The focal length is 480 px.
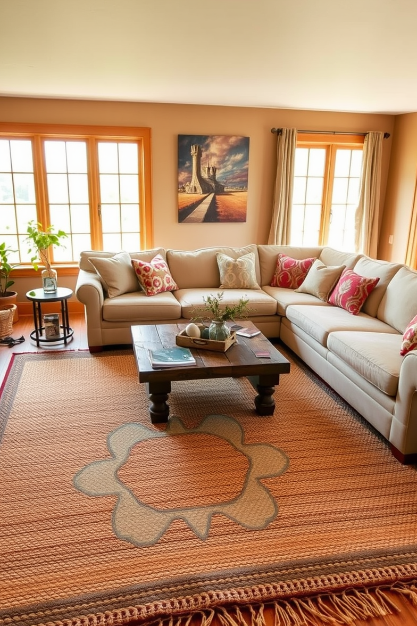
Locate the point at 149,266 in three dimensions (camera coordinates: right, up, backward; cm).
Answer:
(-58, 45, -463)

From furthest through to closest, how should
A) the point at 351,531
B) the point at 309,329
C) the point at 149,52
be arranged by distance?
the point at 309,329, the point at 149,52, the point at 351,531

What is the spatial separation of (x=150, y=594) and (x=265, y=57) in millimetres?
3129

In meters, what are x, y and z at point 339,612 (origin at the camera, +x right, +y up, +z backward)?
(0.51, -1.16, -1.85)

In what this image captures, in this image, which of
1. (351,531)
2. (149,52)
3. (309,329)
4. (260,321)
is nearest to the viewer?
(351,531)

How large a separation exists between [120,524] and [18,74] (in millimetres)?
3452

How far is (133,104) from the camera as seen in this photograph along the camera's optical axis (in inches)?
207

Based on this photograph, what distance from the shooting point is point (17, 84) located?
421cm

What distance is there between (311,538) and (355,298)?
239 cm

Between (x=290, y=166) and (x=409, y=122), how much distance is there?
1.52 metres

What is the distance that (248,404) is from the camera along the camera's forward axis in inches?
136

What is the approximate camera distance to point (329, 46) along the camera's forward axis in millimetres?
2798

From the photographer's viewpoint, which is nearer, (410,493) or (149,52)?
(410,493)

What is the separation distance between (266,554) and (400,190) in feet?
16.4

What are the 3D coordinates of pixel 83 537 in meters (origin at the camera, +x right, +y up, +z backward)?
(-0.57, -1.02, -2.18)

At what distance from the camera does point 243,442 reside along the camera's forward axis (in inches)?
117

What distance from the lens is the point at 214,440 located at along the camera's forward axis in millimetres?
2999

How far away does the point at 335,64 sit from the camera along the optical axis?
3.27 meters

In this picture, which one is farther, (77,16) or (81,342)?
(81,342)

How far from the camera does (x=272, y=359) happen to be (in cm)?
323

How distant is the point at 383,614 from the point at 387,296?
2.65m

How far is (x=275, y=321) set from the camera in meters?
4.63

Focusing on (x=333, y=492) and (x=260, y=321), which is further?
(x=260, y=321)
